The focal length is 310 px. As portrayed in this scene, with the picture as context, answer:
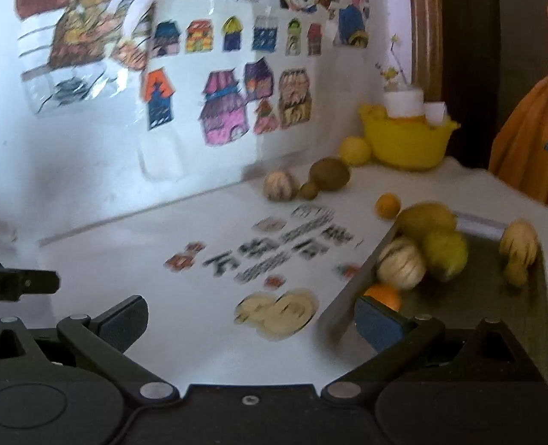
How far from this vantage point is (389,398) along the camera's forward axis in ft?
0.173

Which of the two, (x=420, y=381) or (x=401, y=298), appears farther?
(x=401, y=298)

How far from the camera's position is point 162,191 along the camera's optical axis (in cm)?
45.2

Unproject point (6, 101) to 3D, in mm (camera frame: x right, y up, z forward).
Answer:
(-314, 145, 260)

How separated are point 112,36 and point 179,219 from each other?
0.869 feet

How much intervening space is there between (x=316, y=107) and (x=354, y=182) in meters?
0.163

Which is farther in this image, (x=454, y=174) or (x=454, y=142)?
(x=454, y=142)

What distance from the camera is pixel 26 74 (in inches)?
10.36

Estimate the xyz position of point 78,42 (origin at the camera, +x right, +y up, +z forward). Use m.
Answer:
(-0.233, 0.222, 0.291)

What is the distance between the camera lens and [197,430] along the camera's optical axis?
45mm

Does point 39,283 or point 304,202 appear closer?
point 39,283

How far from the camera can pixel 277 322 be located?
268mm

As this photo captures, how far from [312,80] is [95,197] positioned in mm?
418

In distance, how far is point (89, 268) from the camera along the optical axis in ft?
1.055

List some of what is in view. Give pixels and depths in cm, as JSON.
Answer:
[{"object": "green pear", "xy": [445, 254], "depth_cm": 27.8}, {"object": "dark tray", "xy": [474, 299], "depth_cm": 27.4}, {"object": "striped cream melon", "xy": [401, 265], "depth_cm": 27.7}, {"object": "white cup", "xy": [404, 100], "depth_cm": 54.4}]

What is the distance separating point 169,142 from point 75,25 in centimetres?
21.5

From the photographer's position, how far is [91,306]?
0.272 metres

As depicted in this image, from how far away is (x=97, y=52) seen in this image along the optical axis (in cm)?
31.2
